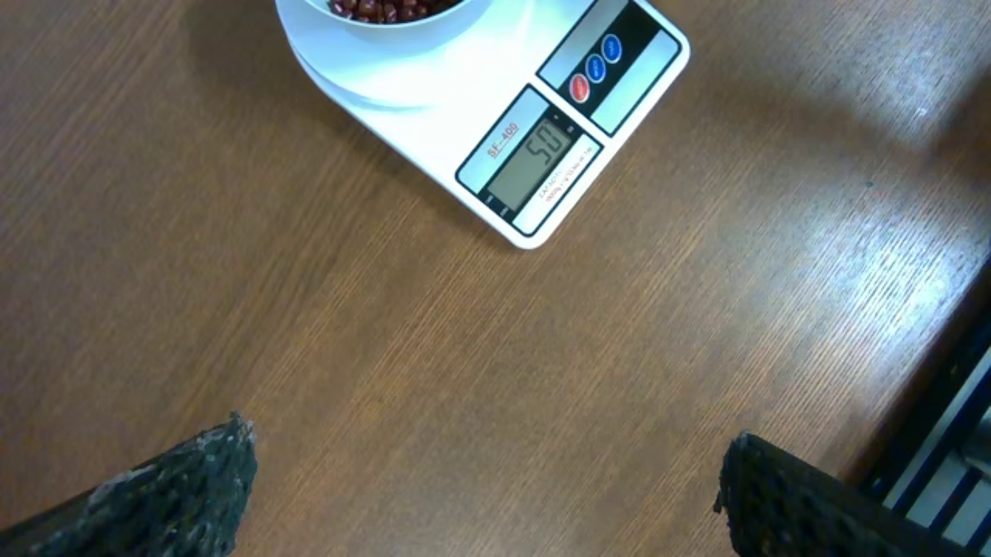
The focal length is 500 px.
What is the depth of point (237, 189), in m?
0.31
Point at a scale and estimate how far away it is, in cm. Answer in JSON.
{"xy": [511, 107], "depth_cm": 27.9}
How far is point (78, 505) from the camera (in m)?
0.06
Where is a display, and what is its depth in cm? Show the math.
Pixel: (542, 149)
Edges: (501, 199), (559, 129)
Size in pixels = sqrt((559 - 501)**2 + (199 - 129)**2) = 91 px
Actual size ~ 5.1 cm
Distance = focal length * actual size / size in pixels = 500 * 5.1 / 91 = 28.0 cm
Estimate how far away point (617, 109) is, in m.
0.28
